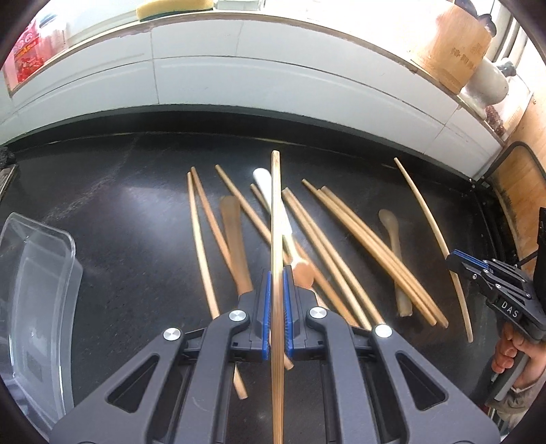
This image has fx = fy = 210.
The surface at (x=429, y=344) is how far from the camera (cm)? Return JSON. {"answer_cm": 17.0}
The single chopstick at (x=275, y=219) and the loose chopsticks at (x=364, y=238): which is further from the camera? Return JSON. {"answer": "loose chopsticks"}
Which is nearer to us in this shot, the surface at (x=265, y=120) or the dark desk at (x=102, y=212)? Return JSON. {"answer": "dark desk at (x=102, y=212)"}
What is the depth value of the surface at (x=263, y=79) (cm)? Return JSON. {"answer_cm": 21.6}
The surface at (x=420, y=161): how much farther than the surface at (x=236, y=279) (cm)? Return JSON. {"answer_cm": 11.0}
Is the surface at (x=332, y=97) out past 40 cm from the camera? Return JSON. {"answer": false}
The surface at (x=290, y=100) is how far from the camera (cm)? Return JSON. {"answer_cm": 24.1}
